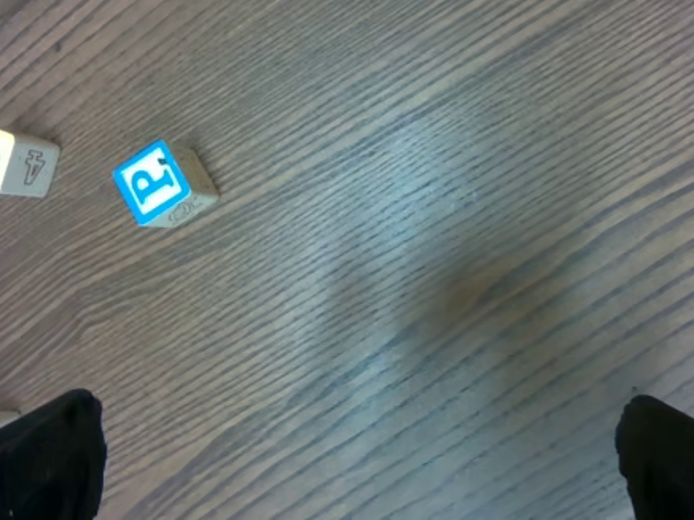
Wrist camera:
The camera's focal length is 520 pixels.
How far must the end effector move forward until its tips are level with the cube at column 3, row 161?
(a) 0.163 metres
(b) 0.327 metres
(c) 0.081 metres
(a) 0.163 metres
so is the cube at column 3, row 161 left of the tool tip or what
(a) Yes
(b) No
(a) Yes
